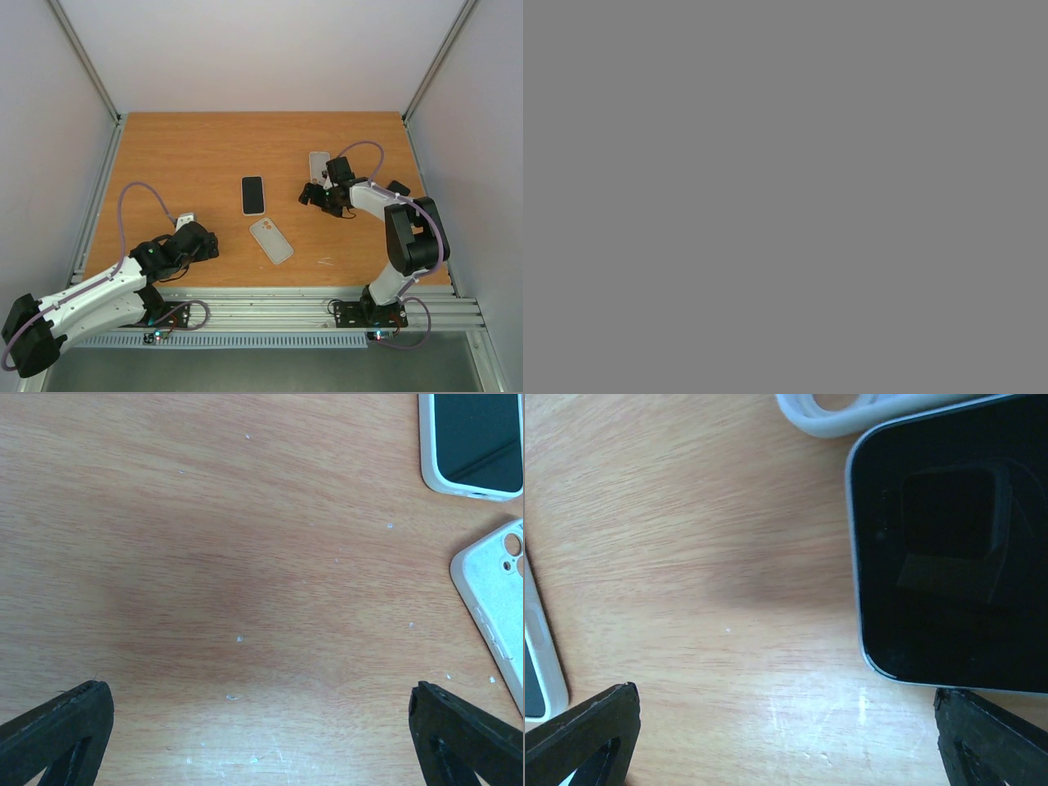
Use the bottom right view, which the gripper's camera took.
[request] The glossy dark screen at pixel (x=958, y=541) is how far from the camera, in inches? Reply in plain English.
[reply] The glossy dark screen at pixel (x=958, y=541) appears at a camera distance of 3.3 in.
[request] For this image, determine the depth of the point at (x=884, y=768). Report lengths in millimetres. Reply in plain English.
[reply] Relative to the camera, the point at (x=884, y=768) sits at a depth of 110 mm.
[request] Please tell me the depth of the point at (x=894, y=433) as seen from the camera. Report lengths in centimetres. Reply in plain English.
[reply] From the lens, the point at (x=894, y=433) is about 8.1 cm away.
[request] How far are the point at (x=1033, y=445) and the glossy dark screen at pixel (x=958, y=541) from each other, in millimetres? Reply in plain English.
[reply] The segment joining the point at (x=1033, y=445) and the glossy dark screen at pixel (x=958, y=541) has a length of 25 mm.
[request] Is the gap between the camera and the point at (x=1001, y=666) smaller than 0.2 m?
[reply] yes
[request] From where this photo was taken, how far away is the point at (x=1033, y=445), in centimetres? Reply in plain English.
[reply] From the lens, the point at (x=1033, y=445) is about 7.2 cm away.
